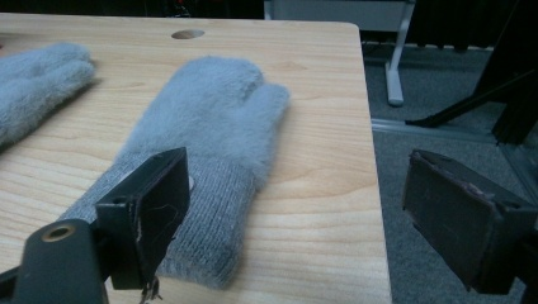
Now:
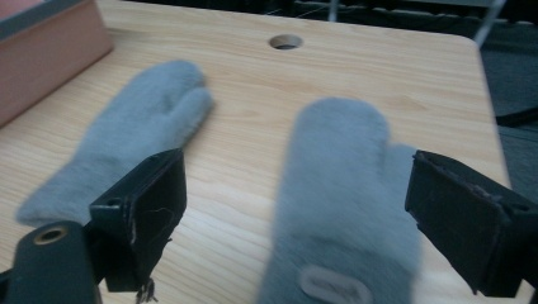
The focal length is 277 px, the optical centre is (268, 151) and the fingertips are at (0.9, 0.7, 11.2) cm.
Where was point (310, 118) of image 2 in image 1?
[184, 70]
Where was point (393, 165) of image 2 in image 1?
[259, 97]
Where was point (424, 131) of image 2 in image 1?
[303, 83]
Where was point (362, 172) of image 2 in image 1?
[221, 100]
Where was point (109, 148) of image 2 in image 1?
out of view
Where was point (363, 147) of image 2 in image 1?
[228, 85]
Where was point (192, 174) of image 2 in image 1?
[55, 134]
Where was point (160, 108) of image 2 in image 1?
[24, 74]
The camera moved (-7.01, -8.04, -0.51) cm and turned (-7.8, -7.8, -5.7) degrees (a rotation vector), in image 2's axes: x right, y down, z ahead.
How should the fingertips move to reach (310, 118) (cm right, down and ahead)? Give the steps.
Match in image 1: (184, 70)
Lens distortion: small
With the camera's turn undone = (184, 70) rotated by (7.8, 7.8, 5.7) degrees = (231, 24)
Shift in y = 24 - 118 = -94 px
Pixels from centre = 24 - 151 = -127 px
Depth = (focal length * move down - pixels from centre * move ahead) / shift = (277 * (-8.04) - (-127) * (-0.51)) / (-94) = (-2227.08 - 64.77) / (-94) = -2291.85 / (-94) = 24.4 cm
Right of the camera = (x - centre x) * depth / focal length = (310 - 268) * 24.4 / 277 = 3.7 cm
Down from the camera = (y - centre y) * depth / focal length = (118 - 151) * 24.4 / 277 = -2.9 cm
From the fingertips = (right, down, depth) - fingertips = (3.7, -2.9, 24.4) - (0.9, 0.7, 11.2) = (2.8, -3.6, 13.2) cm
If I closed now, would that point be between the fingertips? no
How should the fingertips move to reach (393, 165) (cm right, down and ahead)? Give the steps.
Match in image 1: (259, 97)
Lens distortion: small
With the camera's turn undone = (259, 97) rotated by (7.8, 7.8, 5.7) degrees = (305, 57)
Shift in y = 57 - 165 = -108 px
Pixels from centre = 57 - 151 = -94 px
Depth = (focal length * move down - pixels from centre * move ahead) / shift = (277 * (-8.04) - (-94) * (-0.51)) / (-108) = (-2227.08 - 47.94) / (-108) = -2275.02 / (-108) = 21.1 cm
Right of the camera = (x - centre x) * depth / focal length = (393 - 268) * 21.1 / 277 = 9.5 cm
Down from the camera = (y - centre y) * depth / focal length = (165 - 151) * 21.1 / 277 = 1.1 cm
From the fingertips = (right, down, depth) - fingertips = (9.5, 1.1, 21.1) - (0.9, 0.7, 11.2) = (8.6, 0.4, 9.9) cm
If I closed now, would that point be between the fingertips? no
